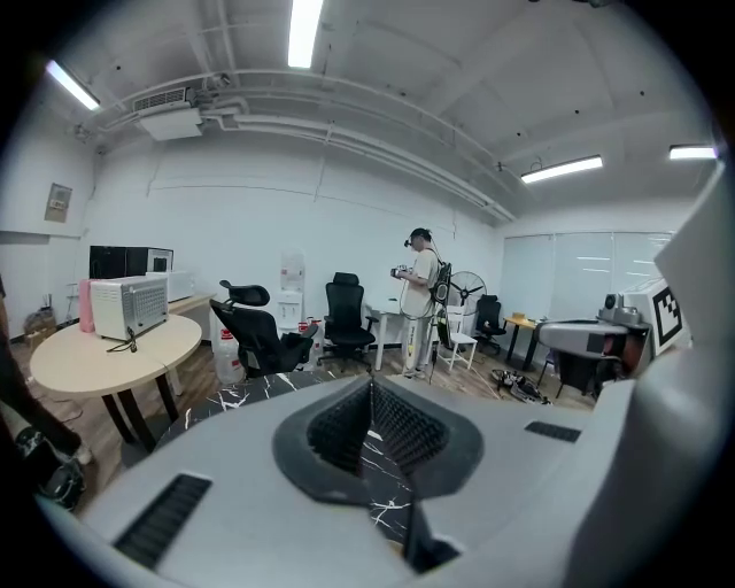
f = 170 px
Operator: Give me the range from the camera to the spot at column 332, row 340. Answer in metres.
Robot: Its depth is about 1.78 metres.
Operator: does the spot at column 385, row 206 sit further than 3 metres away from the lens
Reply YES or NO.
Robot: NO
Operator: Would the spot at column 340, row 249 be farther from the viewpoint than the spot at column 445, row 248? Reply YES or NO.
Robot: NO
Operator: From the camera, how far is the spot at column 271, row 379, in metres?
Robot: The depth is 0.55 metres.
Operator: Would the spot at column 461, row 304 be farther from the viewpoint than the spot at column 411, row 350? Reply YES or NO.
Robot: YES
